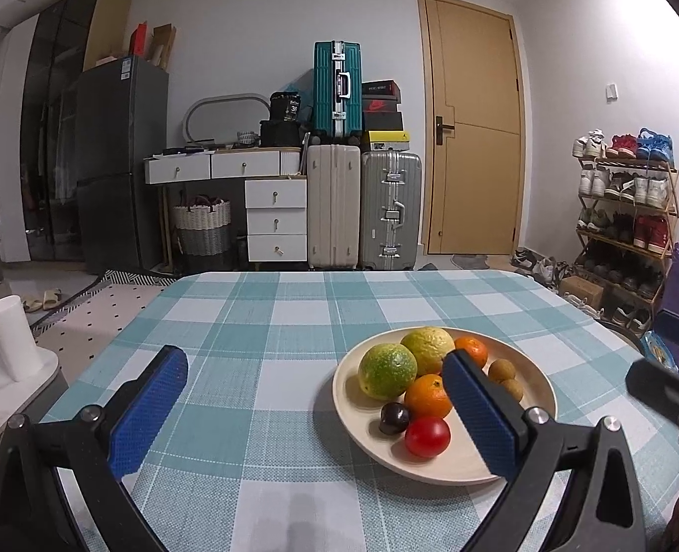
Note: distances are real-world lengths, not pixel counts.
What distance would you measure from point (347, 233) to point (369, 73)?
1.55 meters

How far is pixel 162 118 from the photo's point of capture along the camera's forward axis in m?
2.11

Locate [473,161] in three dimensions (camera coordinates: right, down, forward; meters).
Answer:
(1.371, -1.130, 2.739)

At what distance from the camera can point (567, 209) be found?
87.78 inches

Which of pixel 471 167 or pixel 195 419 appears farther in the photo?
pixel 471 167

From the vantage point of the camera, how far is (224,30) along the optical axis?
203.1 centimetres

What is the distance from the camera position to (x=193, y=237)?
2.05 meters

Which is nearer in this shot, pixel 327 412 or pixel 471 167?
pixel 327 412

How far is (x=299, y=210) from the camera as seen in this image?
2074 millimetres

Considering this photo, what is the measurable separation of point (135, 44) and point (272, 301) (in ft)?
10.39

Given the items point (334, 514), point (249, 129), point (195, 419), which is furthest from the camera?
point (249, 129)

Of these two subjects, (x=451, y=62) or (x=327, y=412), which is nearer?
(x=327, y=412)

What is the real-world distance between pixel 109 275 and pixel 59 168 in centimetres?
123.8

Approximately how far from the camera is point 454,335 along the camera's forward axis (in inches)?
13.74

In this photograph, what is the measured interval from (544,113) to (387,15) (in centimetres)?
188.6

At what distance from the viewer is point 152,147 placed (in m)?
2.01

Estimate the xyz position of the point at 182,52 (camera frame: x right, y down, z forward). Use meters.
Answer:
(-1.450, -2.126, 2.053)

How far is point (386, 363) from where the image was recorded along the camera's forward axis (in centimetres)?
26.0

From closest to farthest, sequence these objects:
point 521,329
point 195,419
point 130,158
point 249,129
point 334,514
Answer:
point 334,514 < point 195,419 < point 521,329 < point 130,158 < point 249,129

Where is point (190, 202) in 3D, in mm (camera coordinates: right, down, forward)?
(-1129, -554, 2098)

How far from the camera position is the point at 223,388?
0.925 feet

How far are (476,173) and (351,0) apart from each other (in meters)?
2.14

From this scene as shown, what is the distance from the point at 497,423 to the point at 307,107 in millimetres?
2335
